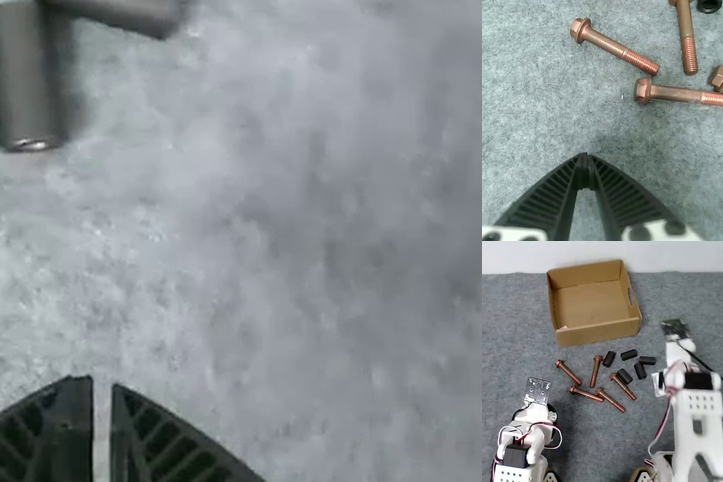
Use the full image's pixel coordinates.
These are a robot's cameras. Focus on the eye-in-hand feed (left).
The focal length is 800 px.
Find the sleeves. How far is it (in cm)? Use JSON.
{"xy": [25, 75], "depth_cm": 19.8}
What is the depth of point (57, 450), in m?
0.115
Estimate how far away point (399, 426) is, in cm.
22.3
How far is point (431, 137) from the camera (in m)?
0.219
